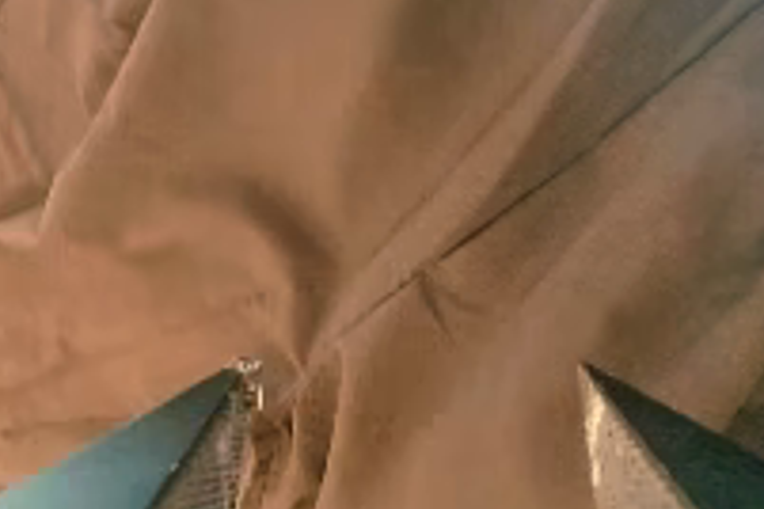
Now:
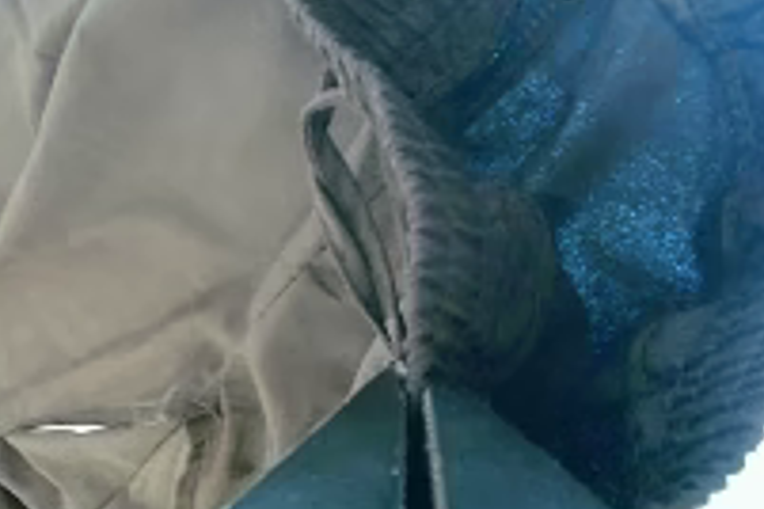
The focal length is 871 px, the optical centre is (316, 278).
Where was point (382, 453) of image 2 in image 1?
on the gripper
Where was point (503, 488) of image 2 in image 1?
on the gripper
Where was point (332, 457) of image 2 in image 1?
on the gripper
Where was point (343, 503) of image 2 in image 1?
on the gripper
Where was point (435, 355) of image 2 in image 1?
moved
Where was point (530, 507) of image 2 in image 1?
on the gripper
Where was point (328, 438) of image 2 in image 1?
on the gripper
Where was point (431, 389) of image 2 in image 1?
on the gripper
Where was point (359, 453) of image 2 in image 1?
on the gripper
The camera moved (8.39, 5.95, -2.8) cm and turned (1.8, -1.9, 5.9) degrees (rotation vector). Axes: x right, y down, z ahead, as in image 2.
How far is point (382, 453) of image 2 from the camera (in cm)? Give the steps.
In image 1: it moves with the camera, so can't triangulate
Depth by eye: about 12.3 cm
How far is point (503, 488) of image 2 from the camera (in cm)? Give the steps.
In image 1: it moves with the camera, so can't triangulate
Depth by eye: about 11.1 cm
